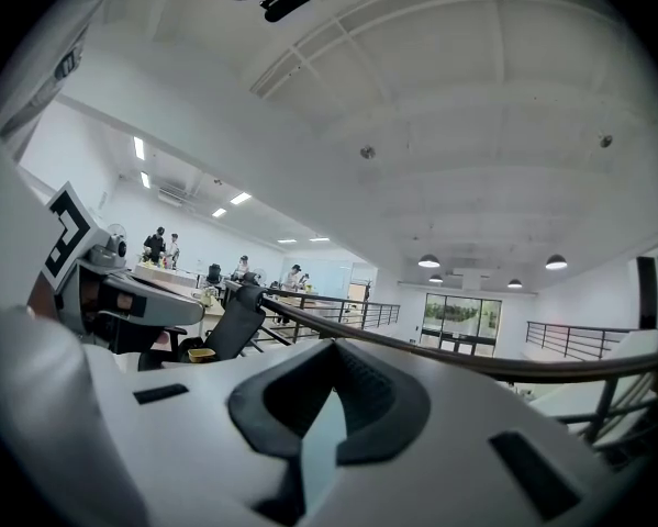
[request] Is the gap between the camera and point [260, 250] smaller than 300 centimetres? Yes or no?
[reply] No
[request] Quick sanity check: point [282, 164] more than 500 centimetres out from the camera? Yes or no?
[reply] No
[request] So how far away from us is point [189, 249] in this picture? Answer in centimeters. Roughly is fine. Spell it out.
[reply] Five hundred nine centimetres
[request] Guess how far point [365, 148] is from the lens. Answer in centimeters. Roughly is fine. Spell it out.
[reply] One hundred seventy-six centimetres
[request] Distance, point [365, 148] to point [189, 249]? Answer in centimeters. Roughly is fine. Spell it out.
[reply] Six hundred fifty-six centimetres
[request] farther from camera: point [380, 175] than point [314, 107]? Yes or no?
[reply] Yes
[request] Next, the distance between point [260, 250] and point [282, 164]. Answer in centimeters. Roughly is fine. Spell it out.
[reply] Five hundred ten centimetres
